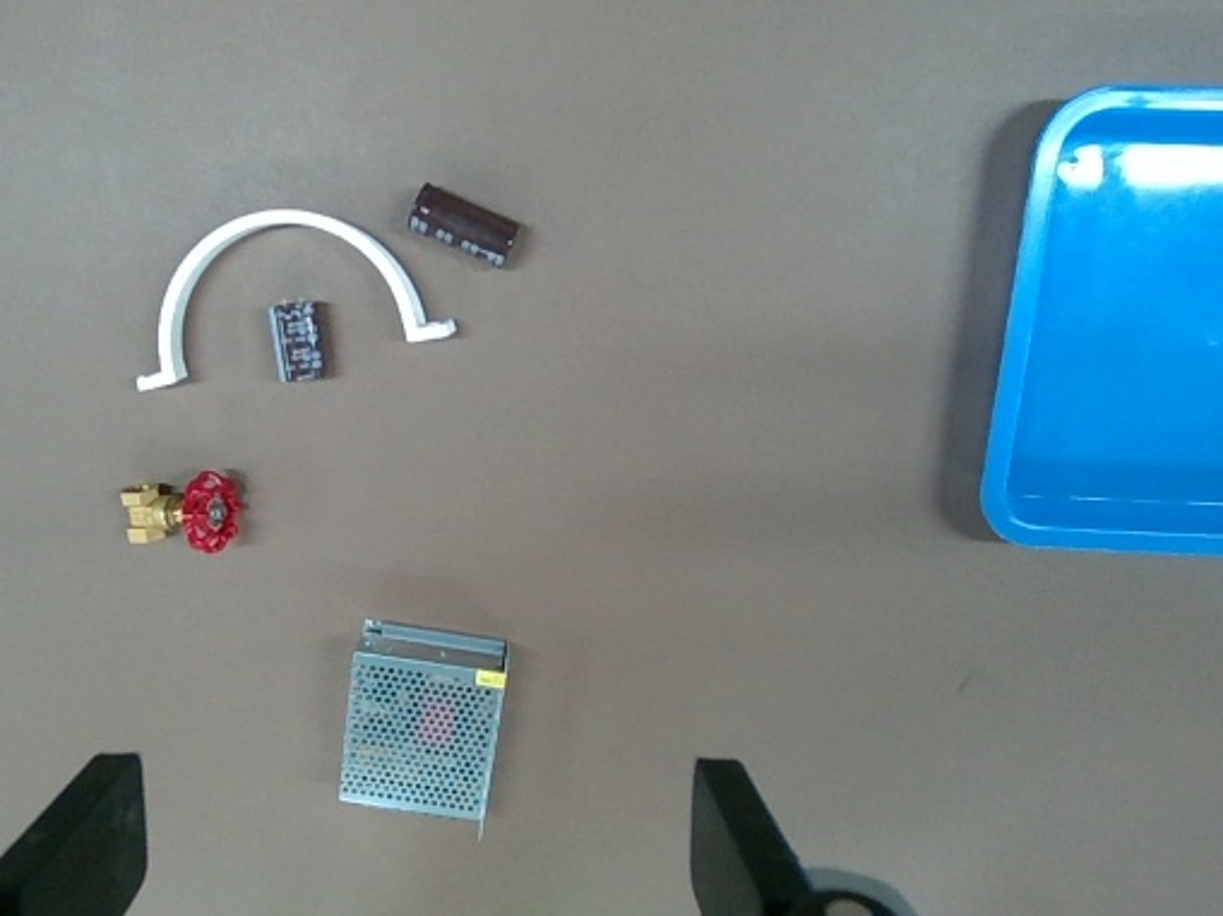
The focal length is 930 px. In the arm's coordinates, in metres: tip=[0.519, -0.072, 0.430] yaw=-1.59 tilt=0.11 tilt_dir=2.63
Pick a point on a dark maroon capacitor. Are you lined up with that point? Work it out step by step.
Dark maroon capacitor: at (445, 217)
Going straight down, the gripper lands at: (496, 425)
Gap right in the image ≈ -0.027 m
Gap up in the image ≈ 0.127 m
Image right, in the arm's axes = (cos(yaw), sin(yaw)) = (cos(-1.59), sin(-1.59)) = (-0.019, -1.000)
Image up, in the arm's axes = (-sin(yaw), cos(yaw)) = (1.000, -0.019)
Move = gap right · image right + gap up · image up = -0.027 · (-0.019, -1.000) + 0.127 · (1.000, -0.019) = (0.128, 0.025) m
Goal = tip + move = (0.519, -0.072) + (0.128, 0.025) = (0.647, -0.047) m
Distance to move = √(0.128² + 0.025²) = 0.130 m
Lined up (within 0.02 m)? 0.130 ≥ 0.02, so no
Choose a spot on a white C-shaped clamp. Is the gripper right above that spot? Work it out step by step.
White C-shaped clamp: at (424, 328)
Going straight down, the gripper lands at: (496, 425)
Gap right in the image ≈ -0.042 m
Gap up in the image ≈ 0.063 m
Image right, in the arm's axes = (cos(yaw), sin(yaw)) = (cos(-1.59), sin(-1.59)) = (-0.019, -1.000)
Image up, in the arm's axes = (-sin(yaw), cos(yaw)) = (1.000, -0.019)
Move = gap right · image right + gap up · image up = -0.042 · (-0.019, -1.000) + 0.063 · (1.000, -0.019) = (0.064, 0.041) m
Goal = tip + move = (0.519, -0.072) + (0.064, 0.041) = (0.583, -0.031) m
Distance to move = √(0.064² + 0.041²) = 0.076 m
Lined up (within 0.02 m)? 0.076 ≥ 0.02, so no
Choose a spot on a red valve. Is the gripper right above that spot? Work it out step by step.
Red valve: at (210, 508)
Going straight down, the gripper lands at: (496, 425)
Gap right in the image ≈ -0.180 m
Gap up in the image ≈ -0.046 m
Image right, in the arm's axes = (cos(yaw), sin(yaw)) = (cos(-1.59), sin(-1.59)) = (-0.019, -1.000)
Image up, in the arm's axes = (-sin(yaw), cos(yaw)) = (1.000, -0.019)
Move = gap right · image right + gap up · image up = -0.180 · (-0.019, -1.000) + (-0.046) · (1.000, -0.019) = (-0.043, 0.181) m
Goal = tip + move = (0.519, -0.072) + (-0.043, 0.181) = (0.476, 0.109) m
Distance to move = √((-0.043)² + 0.181²) = 0.186 m
Lined up (within 0.02 m)? 0.186 ≥ 0.02, so no
